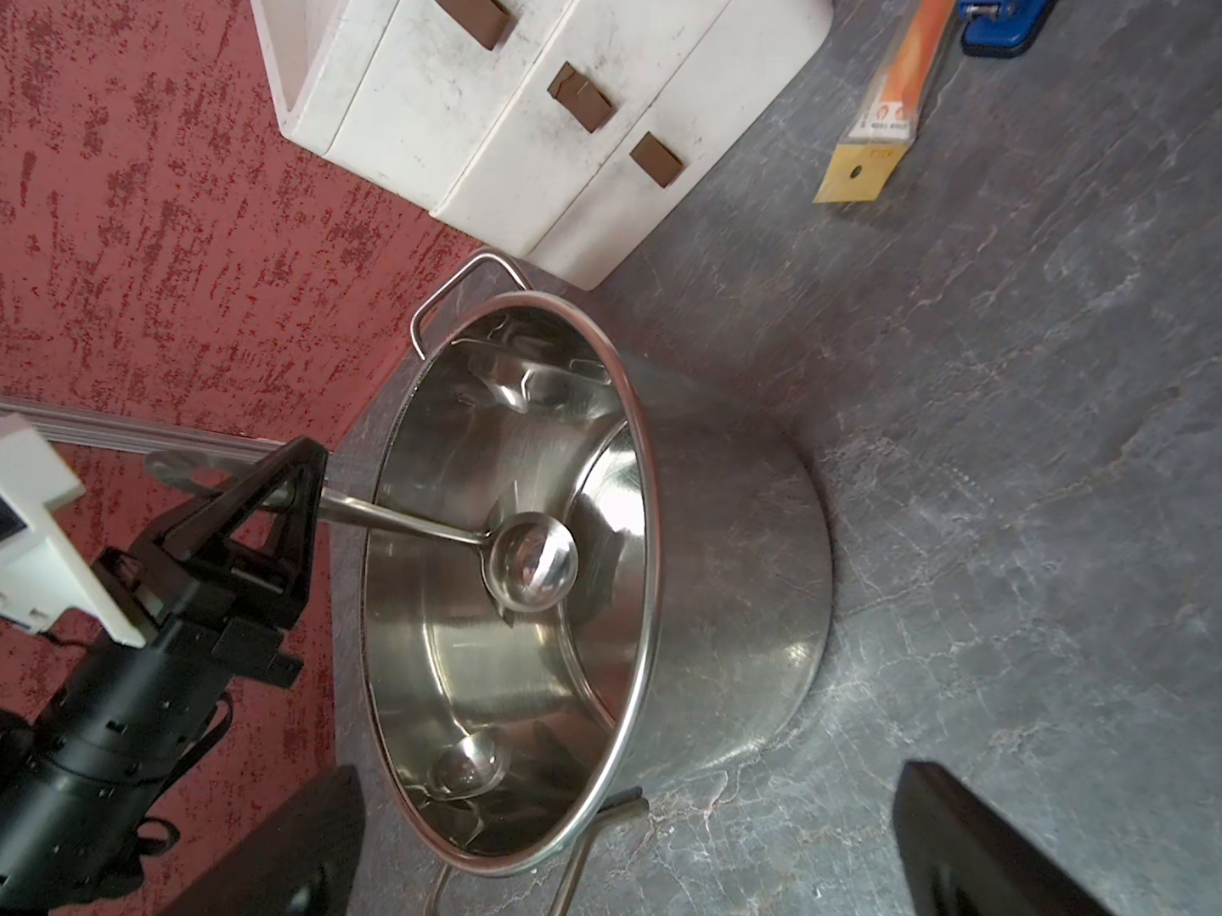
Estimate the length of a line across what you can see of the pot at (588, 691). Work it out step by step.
Real span ≈ 28.5 cm
Edge pixels: (364, 580), (813, 677)
Span in pixels = √((813 - 364)² + (677 - 580)²) = 459 px
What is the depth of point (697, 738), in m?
0.247
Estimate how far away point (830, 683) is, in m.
0.323
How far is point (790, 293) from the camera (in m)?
0.376
